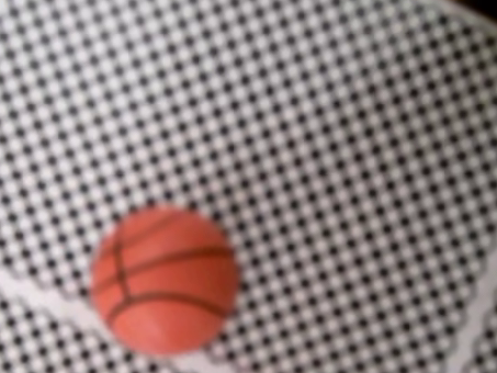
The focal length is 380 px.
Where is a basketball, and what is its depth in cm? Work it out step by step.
Pixel: (165, 281)
Edges: (165, 207), (165, 354)
Size in the image = 354 − 207 = 147 px
True size ≈ 5.2 cm
Depth = focal length × true size ÷ size in the image = 380 × 5.2 ÷ 147 = 13.4 cm
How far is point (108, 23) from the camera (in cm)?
17.9
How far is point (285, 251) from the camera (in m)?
0.185
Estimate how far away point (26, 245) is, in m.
0.181
